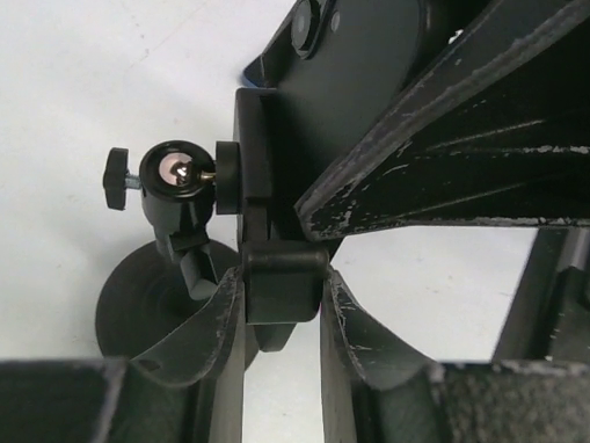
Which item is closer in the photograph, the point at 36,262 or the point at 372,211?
the point at 372,211

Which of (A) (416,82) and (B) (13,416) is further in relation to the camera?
(A) (416,82)

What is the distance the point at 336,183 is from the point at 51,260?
0.274m

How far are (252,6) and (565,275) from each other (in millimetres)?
411

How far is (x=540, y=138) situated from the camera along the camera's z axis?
0.114 m

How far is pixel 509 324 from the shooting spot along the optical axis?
38.5 centimetres

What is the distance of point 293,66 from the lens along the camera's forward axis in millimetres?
164

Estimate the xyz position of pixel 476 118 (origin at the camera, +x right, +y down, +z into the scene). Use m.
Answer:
(0.045, -0.025, 0.111)

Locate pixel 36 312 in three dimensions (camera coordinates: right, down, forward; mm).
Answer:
(-173, 61, 301)

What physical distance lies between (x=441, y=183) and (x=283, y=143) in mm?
61

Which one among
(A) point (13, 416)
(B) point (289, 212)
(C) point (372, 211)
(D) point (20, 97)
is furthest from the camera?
(D) point (20, 97)

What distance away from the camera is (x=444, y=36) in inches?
3.91

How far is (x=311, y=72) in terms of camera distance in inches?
5.88

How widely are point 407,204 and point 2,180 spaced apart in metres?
0.327

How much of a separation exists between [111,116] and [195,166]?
24.2cm

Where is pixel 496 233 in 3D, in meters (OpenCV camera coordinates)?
(0.190, 0.011, 0.427)

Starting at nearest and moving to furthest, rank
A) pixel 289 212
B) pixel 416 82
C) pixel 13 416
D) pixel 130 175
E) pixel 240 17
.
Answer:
pixel 13 416 → pixel 416 82 → pixel 289 212 → pixel 130 175 → pixel 240 17

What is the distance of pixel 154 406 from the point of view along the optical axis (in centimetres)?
3.4

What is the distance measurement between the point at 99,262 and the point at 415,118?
284 millimetres

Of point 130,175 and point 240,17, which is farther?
point 240,17

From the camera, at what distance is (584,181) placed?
117 mm

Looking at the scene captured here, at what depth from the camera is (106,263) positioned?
32.7 centimetres

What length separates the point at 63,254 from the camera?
1.056 feet
